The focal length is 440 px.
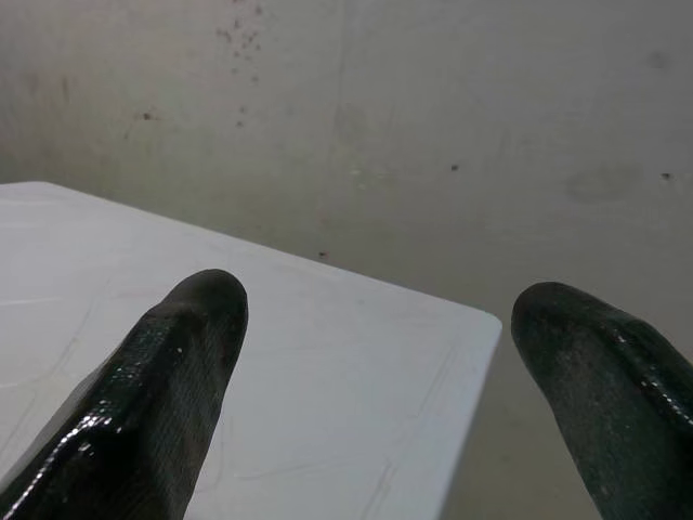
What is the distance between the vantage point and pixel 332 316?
397 mm

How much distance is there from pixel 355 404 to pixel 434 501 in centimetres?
8.1

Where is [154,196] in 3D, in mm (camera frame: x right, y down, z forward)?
(-406, -118, 896)

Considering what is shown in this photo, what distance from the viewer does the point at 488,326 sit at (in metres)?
0.403

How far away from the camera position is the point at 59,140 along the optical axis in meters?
0.958

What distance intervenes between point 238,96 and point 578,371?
79.5 centimetres

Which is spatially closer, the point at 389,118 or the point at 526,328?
the point at 526,328

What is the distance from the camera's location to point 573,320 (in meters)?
0.082

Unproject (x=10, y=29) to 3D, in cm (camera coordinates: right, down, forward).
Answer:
(-71.3, -46.4, 91.7)

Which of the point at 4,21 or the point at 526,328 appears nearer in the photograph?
the point at 526,328

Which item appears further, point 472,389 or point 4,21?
point 4,21

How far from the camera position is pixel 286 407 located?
28.6cm

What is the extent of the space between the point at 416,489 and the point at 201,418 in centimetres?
19.7

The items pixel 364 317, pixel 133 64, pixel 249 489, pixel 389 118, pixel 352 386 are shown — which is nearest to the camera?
pixel 249 489

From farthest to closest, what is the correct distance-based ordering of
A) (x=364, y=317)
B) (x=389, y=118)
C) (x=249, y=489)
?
1. (x=389, y=118)
2. (x=364, y=317)
3. (x=249, y=489)

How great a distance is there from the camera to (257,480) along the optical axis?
23.4cm

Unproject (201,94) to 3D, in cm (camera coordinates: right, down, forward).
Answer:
(-27.5, -28.9, 79.9)

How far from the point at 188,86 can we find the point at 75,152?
34.6 cm

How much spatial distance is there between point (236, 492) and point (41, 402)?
148 millimetres

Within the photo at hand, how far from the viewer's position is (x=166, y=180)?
873 mm

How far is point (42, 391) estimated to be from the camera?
28.4 cm

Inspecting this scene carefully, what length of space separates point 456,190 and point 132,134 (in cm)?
64.9

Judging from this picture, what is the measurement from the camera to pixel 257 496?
22.5 cm
